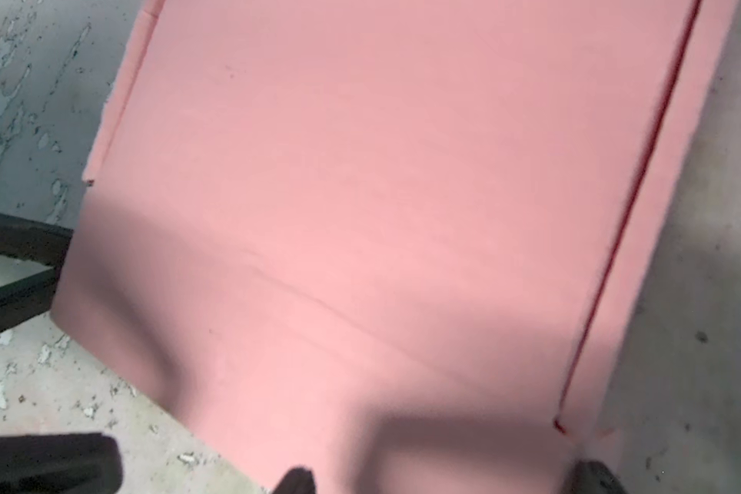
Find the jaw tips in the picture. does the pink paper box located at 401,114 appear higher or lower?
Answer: Higher.
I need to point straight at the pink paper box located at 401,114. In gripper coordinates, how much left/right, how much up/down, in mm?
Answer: Left: 6 millimeters, up: 50 millimeters.
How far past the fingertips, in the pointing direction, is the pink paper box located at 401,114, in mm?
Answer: 49 millimeters.
